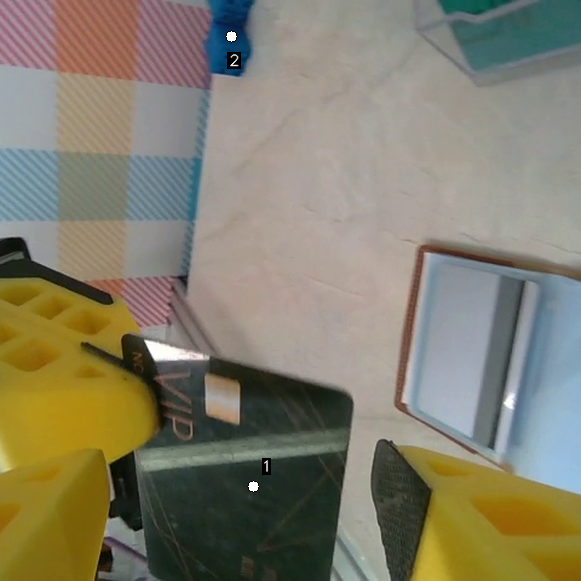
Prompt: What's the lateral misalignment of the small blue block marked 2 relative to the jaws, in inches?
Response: left 0.3

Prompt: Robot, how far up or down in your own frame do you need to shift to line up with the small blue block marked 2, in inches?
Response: up 3.6

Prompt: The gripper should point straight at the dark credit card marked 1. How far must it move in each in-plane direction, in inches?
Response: right 0.1 / down 0.6

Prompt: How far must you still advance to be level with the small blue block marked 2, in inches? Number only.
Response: 17.2

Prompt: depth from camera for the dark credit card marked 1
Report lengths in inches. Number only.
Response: 4.3

